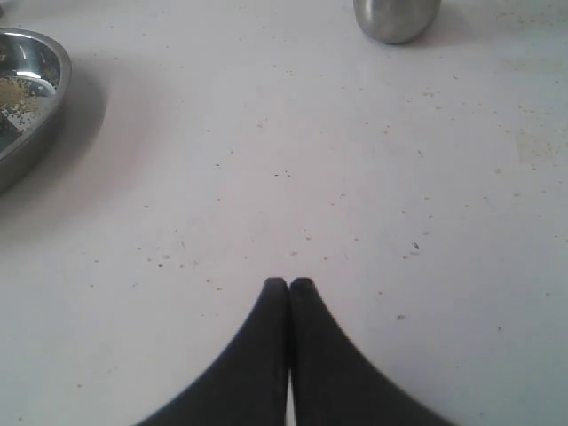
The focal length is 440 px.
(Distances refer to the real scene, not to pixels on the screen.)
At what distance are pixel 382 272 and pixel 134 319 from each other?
4.81 inches

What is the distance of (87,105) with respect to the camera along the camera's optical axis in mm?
342

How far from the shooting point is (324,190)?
0.26 meters

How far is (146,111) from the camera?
32.9 cm

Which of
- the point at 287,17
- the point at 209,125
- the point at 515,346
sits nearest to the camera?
the point at 515,346

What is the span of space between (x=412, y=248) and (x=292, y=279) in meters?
0.06

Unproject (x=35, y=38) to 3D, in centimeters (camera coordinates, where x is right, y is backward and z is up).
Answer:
(-18.8, -33.8, 11.8)

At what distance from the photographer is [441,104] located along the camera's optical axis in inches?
11.79

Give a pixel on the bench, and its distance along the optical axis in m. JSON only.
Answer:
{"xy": [373, 177], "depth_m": 0.259}

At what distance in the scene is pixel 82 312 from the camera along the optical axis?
218mm

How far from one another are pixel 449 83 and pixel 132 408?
28.0cm

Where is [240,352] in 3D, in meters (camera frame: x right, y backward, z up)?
(-0.008, -0.080, -0.029)

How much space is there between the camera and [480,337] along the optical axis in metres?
0.19

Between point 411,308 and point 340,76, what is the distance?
196 mm

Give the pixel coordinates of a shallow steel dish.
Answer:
(35,116)

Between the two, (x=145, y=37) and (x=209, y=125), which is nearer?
(x=209, y=125)

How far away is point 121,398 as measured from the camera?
0.614 feet

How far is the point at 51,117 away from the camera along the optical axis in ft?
0.92
